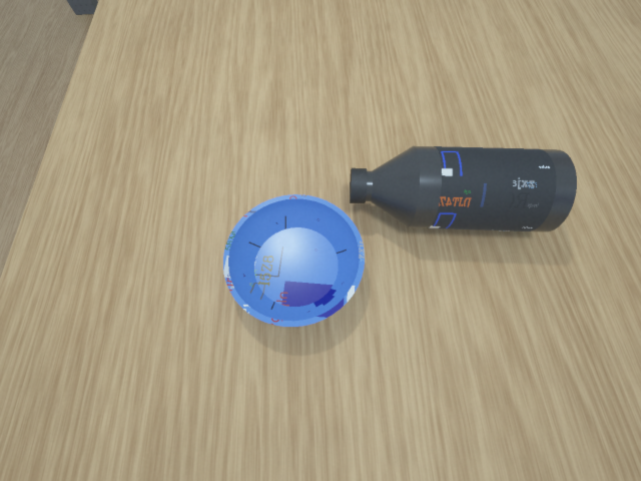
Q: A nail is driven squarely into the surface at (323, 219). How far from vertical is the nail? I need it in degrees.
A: 53°
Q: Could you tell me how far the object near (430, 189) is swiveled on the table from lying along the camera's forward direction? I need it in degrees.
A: 85°
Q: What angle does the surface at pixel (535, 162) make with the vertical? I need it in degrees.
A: 85°
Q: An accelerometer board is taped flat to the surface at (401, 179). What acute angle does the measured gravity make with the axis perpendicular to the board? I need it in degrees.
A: 38°
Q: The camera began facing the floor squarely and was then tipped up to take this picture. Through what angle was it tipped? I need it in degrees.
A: 24°
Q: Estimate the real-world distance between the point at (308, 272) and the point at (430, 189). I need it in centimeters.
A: 11.8 centimetres
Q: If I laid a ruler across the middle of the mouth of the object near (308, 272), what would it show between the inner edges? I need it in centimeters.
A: 10.5 centimetres
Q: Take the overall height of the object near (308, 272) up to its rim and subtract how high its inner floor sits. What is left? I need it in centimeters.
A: 2.4 centimetres
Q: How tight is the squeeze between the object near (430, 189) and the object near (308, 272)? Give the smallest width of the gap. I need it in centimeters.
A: 1.0 centimetres
